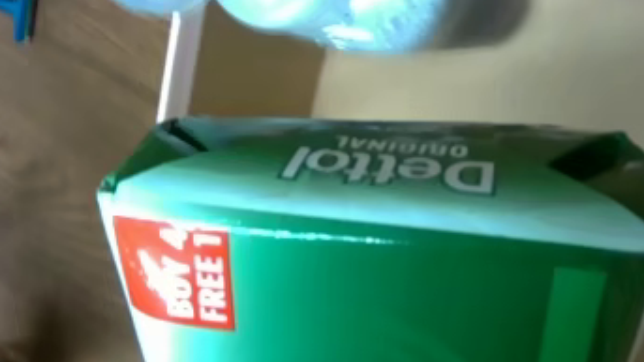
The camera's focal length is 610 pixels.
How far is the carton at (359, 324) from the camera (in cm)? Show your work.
Actual size ≈ 4.9 cm
Edge pixels: (136, 324), (637, 324)
Size in the image = 637 - 136 = 501 px
Distance from the camera = focal length * actual size / size in the image = 610 * 4.9 / 501 = 6.0 cm
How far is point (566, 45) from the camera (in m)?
0.24
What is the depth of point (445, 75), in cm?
27.0
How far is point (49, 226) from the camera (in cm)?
42.4
